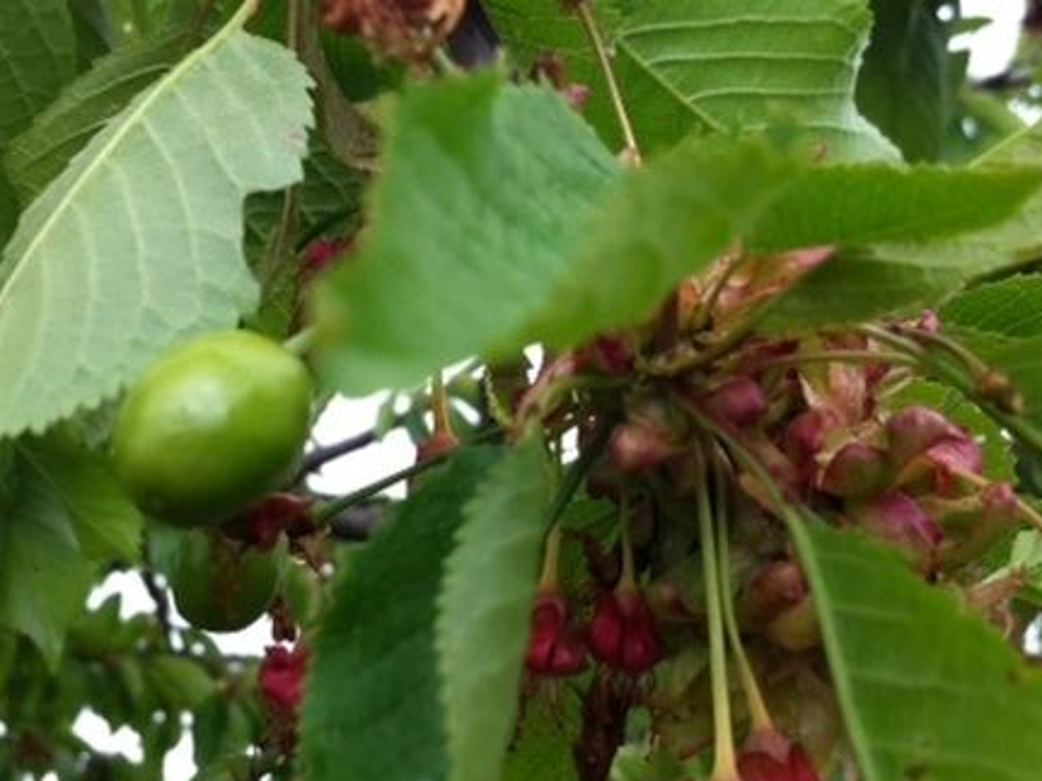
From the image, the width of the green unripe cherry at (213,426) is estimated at 1.2 cm.
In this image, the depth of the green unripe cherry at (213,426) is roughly 21.4 cm.
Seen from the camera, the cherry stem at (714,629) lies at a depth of 23.5 cm.
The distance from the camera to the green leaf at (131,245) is 24.5 cm.
